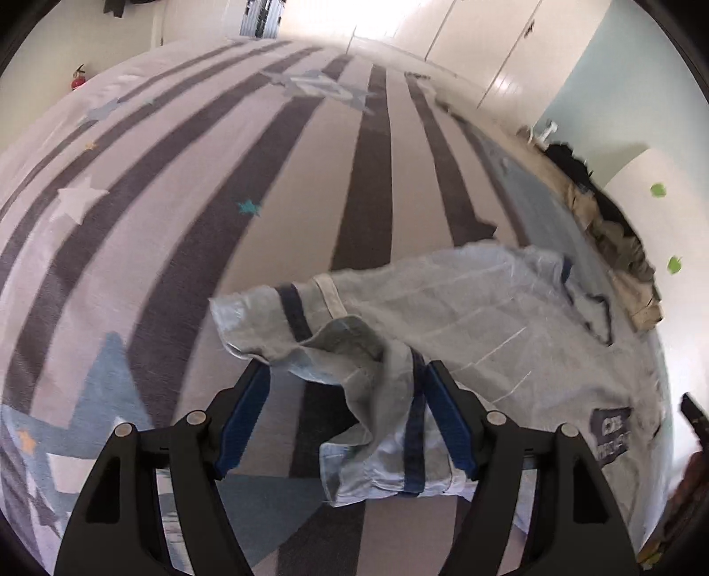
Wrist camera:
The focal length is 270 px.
In camera coordinates, the spot at pixel (393,184) has a depth of 0.25 meters.
The range from the camera to the spot at pixel (550,391) is 0.17 meters.
The spot at pixel (161,318) and the spot at pixel (550,391) sit about 0.28 meters from each other.
From the spot at pixel (157,250) to the spot at pixel (521,291) it is 0.30 meters.
Along the camera's viewing axis, the spot at pixel (335,86) is 0.39 meters out.
From the look of it, the spot at pixel (470,174) is 0.34 meters from the camera.
